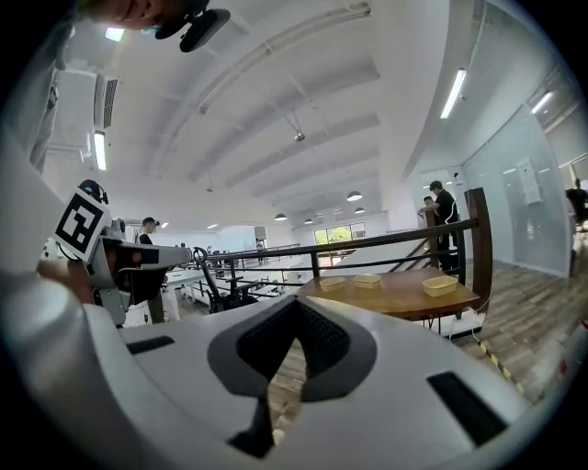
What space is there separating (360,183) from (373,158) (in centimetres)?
170.7

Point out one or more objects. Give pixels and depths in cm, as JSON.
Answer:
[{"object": "black railing", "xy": [387, 243], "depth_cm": 107.8}, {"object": "brown wooden table", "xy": [394, 298], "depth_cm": 54.7}]

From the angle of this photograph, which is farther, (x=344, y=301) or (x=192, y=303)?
(x=192, y=303)

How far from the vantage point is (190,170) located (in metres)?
3.66

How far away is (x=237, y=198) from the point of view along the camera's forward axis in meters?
5.86

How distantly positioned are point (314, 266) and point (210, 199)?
560.3 cm

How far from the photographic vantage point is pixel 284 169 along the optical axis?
183.39 inches

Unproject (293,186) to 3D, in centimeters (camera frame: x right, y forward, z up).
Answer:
(-15.2, 580.4, 188.2)

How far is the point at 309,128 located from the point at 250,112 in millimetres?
1473

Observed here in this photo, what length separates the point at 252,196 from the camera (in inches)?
247.44

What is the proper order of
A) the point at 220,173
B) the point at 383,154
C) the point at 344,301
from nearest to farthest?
the point at 344,301
the point at 383,154
the point at 220,173

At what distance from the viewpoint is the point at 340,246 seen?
1264mm

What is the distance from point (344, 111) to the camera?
2.52 metres

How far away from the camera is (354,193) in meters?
4.30

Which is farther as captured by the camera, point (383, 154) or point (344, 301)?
point (383, 154)

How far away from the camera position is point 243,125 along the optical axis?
260.0cm

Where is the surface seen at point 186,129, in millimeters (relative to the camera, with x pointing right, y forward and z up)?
(-2477, 2220, 2271)

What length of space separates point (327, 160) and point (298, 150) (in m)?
1.19
